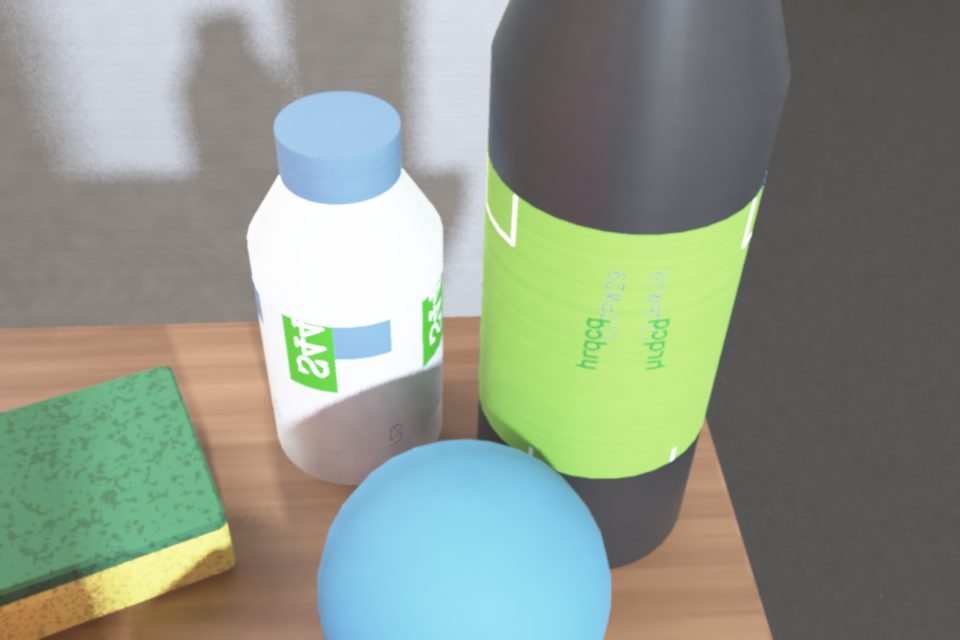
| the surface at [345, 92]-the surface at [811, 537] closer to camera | surface at [345, 92] |
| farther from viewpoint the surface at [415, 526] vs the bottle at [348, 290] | bottle at [348, 290] |
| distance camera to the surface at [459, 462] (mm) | 224 |
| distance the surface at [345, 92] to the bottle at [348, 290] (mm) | 50 |
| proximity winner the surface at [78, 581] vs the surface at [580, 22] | surface at [580, 22] |
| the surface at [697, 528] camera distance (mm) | 293 |
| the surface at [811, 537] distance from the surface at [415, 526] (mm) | 1306 |
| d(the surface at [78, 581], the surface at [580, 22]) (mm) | 179 |
